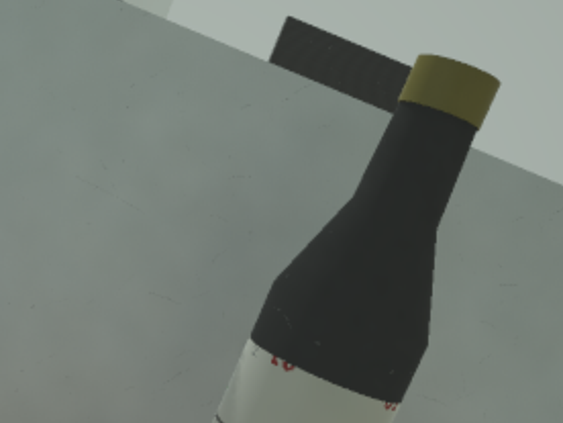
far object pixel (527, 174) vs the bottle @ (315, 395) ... pixel (527, 174)
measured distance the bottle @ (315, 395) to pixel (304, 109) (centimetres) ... 14.9
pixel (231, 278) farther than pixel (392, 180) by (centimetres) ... 8.6
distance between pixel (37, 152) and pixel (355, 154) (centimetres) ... 14.0
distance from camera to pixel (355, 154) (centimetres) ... 45.7
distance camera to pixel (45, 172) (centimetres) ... 42.4
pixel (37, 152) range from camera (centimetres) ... 42.2
